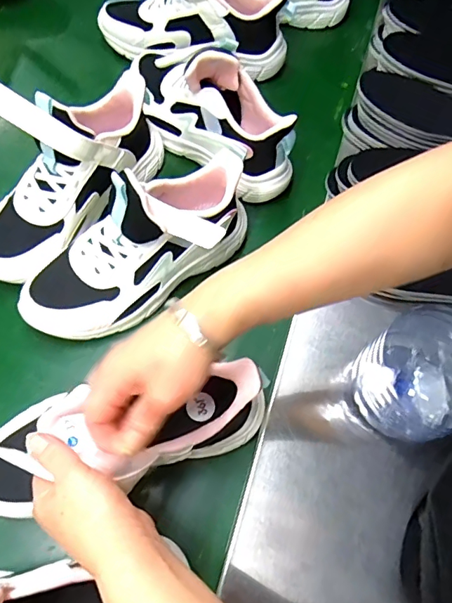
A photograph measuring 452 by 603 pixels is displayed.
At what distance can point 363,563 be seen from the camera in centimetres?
39.1

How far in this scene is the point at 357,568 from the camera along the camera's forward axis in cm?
38.9

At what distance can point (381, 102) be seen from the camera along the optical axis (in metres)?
0.62

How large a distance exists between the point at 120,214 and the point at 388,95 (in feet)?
1.34

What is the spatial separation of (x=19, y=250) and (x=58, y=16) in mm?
459

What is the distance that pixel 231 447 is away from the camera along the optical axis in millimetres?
433

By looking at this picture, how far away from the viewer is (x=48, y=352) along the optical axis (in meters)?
0.47

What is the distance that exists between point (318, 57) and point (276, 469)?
64.0 cm

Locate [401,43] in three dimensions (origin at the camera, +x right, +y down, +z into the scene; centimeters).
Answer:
(22.8, -33.4, 60.2)

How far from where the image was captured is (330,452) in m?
0.43

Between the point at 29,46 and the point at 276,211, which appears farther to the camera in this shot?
the point at 29,46

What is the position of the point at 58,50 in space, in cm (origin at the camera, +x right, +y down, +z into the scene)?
(-23.7, -35.6, 65.8)

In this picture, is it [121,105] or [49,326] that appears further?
[121,105]

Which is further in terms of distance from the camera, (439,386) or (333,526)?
(439,386)

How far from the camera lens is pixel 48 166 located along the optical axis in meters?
0.47

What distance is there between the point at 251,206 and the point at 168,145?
134 mm

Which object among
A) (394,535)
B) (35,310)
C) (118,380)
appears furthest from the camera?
(35,310)

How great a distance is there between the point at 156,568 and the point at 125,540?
2.4 cm

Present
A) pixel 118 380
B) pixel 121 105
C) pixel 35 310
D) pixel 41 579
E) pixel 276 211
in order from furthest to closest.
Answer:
pixel 276 211
pixel 121 105
pixel 35 310
pixel 41 579
pixel 118 380

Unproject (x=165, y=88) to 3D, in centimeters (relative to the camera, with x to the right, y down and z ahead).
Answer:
(-7.6, -26.5, 57.9)

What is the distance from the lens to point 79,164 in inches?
18.44

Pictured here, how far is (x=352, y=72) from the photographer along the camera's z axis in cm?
73.8

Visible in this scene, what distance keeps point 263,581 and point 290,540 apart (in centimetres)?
3.8
